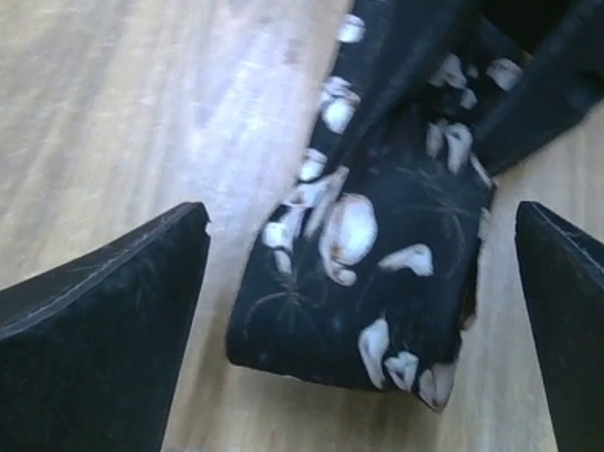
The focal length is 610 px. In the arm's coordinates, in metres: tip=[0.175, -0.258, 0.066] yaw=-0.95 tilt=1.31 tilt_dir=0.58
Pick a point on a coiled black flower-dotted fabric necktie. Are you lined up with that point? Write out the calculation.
Coiled black flower-dotted fabric necktie: at (356, 296)
Where the gripper would land if it went straight down: (343, 265)
Gap right in the picture ≈ 0.000 m
Gap up in the picture ≈ -0.019 m
Picture right, in the arm's axes = (cos(yaw), sin(yaw)) = (cos(-0.95), sin(-0.95)) = (0.582, -0.813)
Picture up, in the arm's axes = (-sin(yaw), cos(yaw)) = (0.813, 0.582)
Move = gap right × picture right + gap up × picture up = 0.000 × (0.582, -0.813) + (-0.019) × (0.813, 0.582) = (-0.015, -0.011) m
New position = tip + move = (0.175, -0.258) + (-0.015, -0.011) = (0.160, -0.269) m
Length of the move = √((-0.015)² + (-0.011)²) = 0.019 m
Lined up (within 0.02 m)? 0.019 < 0.02, so yes
